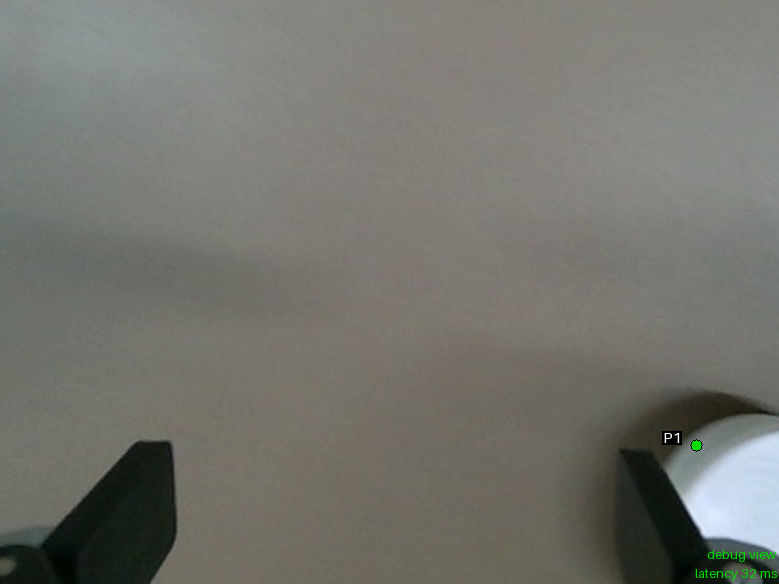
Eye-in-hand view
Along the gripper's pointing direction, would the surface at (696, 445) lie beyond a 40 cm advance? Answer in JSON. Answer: {"estimate": false}
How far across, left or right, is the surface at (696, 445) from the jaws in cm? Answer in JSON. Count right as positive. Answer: {"right_cm": 13.2}
